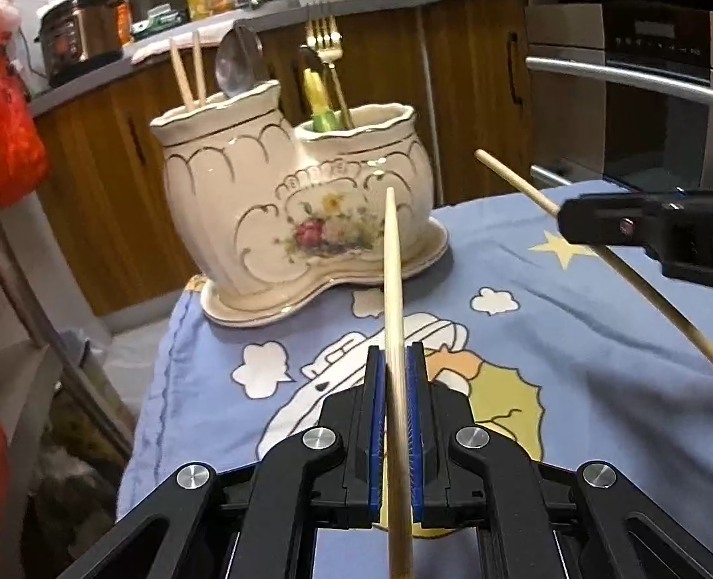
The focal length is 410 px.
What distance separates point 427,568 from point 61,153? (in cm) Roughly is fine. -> around 122 cm
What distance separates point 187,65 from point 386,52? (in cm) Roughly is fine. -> around 54 cm
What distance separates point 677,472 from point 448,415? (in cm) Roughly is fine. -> around 14 cm
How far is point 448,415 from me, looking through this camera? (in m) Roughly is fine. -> around 0.09 m
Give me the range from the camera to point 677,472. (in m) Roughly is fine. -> around 0.13 m
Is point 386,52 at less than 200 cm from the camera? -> yes
